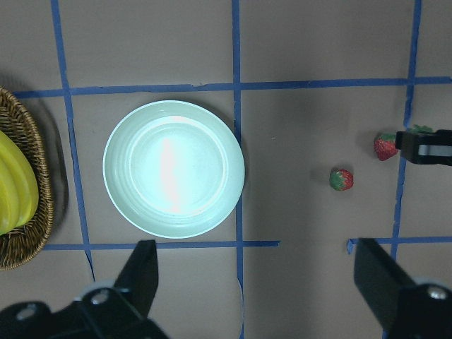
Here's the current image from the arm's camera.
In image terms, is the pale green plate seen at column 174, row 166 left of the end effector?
Yes
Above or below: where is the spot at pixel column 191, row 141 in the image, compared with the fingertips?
Above
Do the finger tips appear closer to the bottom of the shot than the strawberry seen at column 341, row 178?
Yes
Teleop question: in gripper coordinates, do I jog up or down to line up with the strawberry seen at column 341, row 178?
Down
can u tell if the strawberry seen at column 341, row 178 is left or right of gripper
Right
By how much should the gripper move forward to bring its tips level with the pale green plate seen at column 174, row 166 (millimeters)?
313 mm
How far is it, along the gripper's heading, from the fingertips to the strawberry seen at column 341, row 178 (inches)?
11.7 in
